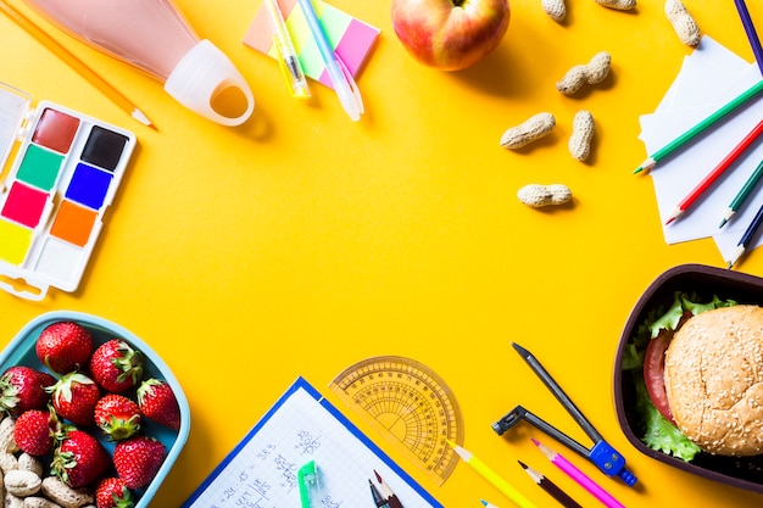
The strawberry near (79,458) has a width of 35 millimetres.
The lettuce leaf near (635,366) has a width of 83 millimetres.
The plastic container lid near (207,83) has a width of 42 millimetres.
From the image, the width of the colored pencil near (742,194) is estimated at 7 millimetres.
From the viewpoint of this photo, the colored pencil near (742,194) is 769 millimetres away.
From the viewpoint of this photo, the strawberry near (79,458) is 736 millimetres away.
